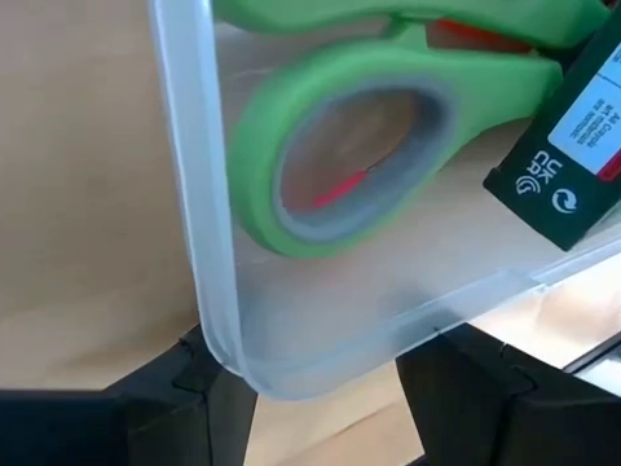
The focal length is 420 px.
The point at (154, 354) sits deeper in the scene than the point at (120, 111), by 1.1 inches.
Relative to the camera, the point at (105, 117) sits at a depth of 3.0 inches.
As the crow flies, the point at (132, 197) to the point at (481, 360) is 2.9 inches.
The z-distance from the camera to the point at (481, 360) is 2.7 inches.
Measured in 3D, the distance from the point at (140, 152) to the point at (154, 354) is 2.1 inches.
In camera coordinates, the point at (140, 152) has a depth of 3.3 inches.
